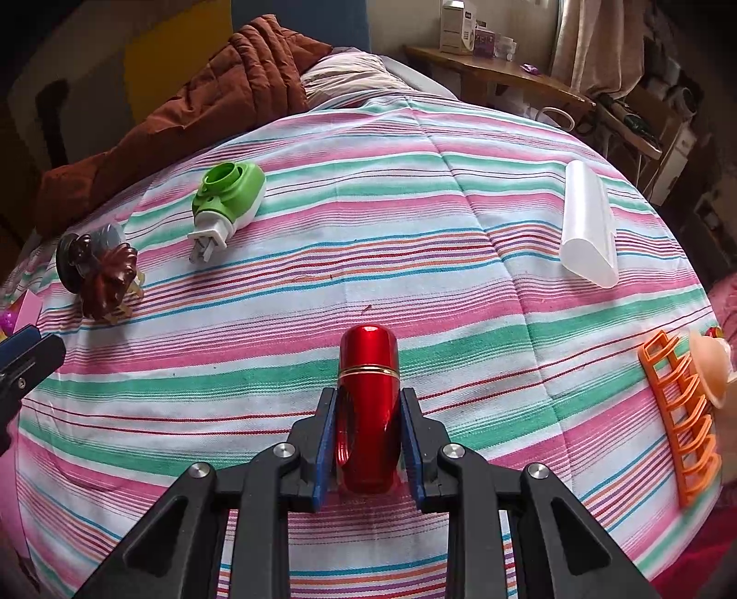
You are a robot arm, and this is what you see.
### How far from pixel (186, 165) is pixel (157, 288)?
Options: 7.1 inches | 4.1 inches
7.1 inches

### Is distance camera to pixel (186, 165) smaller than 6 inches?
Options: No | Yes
No

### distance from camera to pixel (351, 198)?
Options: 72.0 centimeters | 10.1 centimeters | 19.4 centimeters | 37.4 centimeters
19.4 centimeters

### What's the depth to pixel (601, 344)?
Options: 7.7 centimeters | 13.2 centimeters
13.2 centimeters

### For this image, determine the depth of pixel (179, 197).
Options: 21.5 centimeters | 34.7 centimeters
21.5 centimeters

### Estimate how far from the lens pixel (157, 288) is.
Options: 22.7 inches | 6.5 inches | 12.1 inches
6.5 inches

